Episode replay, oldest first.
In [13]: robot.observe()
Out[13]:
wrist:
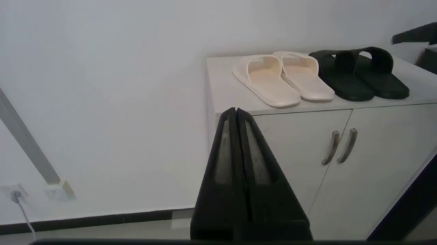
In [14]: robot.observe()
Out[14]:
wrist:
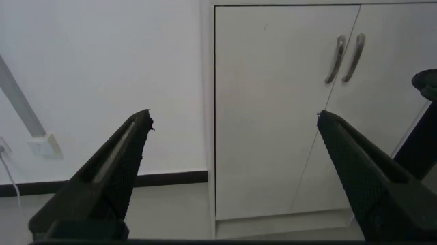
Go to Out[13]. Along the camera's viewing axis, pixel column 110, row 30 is 479 millimeters out.
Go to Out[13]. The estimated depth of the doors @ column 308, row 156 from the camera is 412 millimeters.
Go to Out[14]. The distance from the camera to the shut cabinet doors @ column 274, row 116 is 422 millimeters.
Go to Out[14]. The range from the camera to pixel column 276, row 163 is 508 millimeters.
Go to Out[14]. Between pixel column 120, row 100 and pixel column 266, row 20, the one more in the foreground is pixel column 266, row 20.
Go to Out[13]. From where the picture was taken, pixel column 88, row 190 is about 736 millimeters away.
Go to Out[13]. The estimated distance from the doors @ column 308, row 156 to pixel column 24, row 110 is 676 millimeters.
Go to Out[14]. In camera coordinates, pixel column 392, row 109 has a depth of 439 millimeters.
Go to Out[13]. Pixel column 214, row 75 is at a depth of 434 millimeters.
